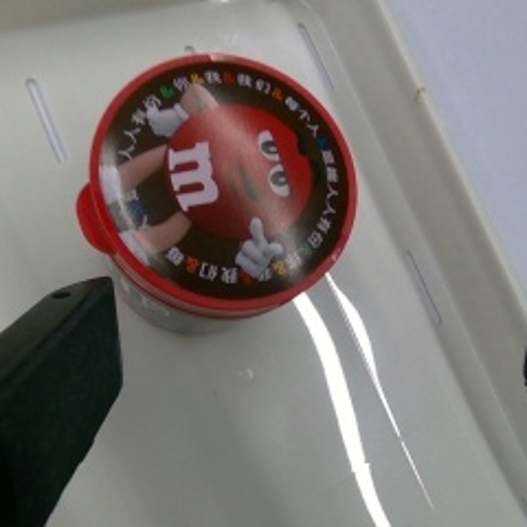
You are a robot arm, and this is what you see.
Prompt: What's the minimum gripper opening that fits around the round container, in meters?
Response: 0.065 m

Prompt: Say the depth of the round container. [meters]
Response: 0.109 m

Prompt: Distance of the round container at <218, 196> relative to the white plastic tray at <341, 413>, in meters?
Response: 0.120 m

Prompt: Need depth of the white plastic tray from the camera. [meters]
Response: 0.193 m

